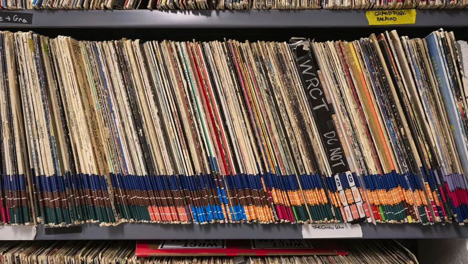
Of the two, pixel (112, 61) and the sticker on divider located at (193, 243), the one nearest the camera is pixel (112, 61).
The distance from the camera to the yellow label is 468 millimeters.
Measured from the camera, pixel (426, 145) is 449 millimeters away.
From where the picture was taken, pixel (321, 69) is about 467 millimeters away.
